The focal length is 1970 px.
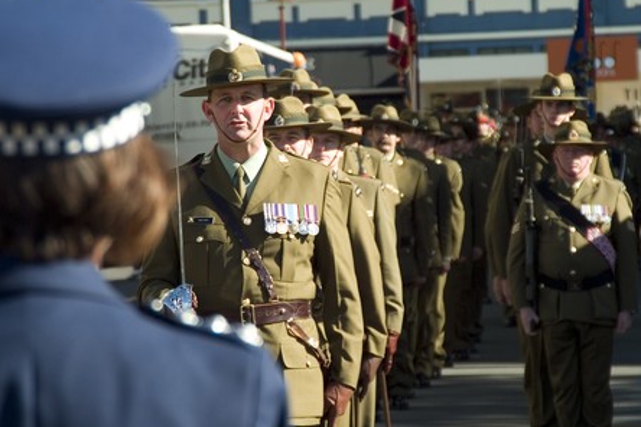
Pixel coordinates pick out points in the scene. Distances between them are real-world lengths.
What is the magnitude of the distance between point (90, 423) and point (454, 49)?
54.9 meters

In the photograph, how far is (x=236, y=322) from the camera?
22.9 feet

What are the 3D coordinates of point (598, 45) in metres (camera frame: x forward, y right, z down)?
(55.77, 7.88, -4.77)

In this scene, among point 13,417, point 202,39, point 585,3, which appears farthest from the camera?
point 585,3

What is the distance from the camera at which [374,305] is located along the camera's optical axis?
25.7 ft

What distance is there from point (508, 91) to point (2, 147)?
55187 millimetres

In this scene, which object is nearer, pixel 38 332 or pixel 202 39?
pixel 38 332

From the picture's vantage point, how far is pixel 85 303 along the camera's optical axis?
99.4 inches

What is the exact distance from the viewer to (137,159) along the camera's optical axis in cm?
260

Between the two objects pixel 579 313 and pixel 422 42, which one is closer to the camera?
pixel 579 313

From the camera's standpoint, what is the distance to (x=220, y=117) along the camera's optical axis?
7.34 meters

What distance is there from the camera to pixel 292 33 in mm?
56439

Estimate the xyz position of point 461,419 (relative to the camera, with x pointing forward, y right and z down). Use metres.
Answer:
(13.14, 0.94, 1.37)

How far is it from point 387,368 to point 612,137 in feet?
47.0

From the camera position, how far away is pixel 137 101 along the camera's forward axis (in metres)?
2.54

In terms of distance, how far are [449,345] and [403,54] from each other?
419 inches

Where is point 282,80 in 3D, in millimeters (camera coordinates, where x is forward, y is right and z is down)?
(7688, -149, -521)

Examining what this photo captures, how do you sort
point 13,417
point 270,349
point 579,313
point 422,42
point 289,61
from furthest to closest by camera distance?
point 422,42 > point 289,61 > point 579,313 > point 270,349 > point 13,417

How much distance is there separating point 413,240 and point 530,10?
4261cm

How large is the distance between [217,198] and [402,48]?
67.3 feet

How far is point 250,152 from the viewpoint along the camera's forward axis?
23.7 feet

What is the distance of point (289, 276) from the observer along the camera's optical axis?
7.06 meters

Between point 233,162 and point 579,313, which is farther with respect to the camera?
point 579,313
